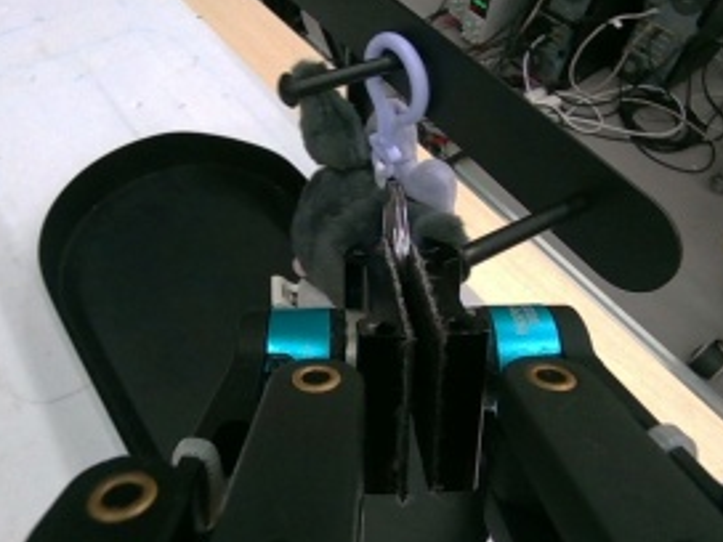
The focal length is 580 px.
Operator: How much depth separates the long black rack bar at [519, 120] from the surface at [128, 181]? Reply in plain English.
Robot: Along the optical axis, the surface at [128, 181] is offset behind the long black rack bar at [519, 120] by 22.5 centimeters.
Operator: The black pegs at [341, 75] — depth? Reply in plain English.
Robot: From the viewpoint of this photo, the black pegs at [341, 75] are 15.6 centimeters away.
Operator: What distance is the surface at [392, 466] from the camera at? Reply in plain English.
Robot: The estimated depth of the surface at [392, 466] from the camera is 8.3 centimeters.
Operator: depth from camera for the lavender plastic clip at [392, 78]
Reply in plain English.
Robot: The lavender plastic clip at [392, 78] lies at roughly 17.3 centimeters from the camera.
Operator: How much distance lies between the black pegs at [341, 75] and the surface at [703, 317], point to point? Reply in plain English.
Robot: Going straight from the black pegs at [341, 75] to the surface at [703, 317] covers 123.3 centimeters.
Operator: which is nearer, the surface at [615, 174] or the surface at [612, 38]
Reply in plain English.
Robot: When the surface at [615, 174] and the surface at [612, 38] are compared by distance to the camera, the closer is the surface at [615, 174].
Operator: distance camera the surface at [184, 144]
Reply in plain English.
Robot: The camera's distance to the surface at [184, 144] comes out to 36.4 centimeters.
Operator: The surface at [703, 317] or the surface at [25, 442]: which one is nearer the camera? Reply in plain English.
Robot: Between the surface at [703, 317] and the surface at [25, 442], the one closer to the camera is the surface at [25, 442].
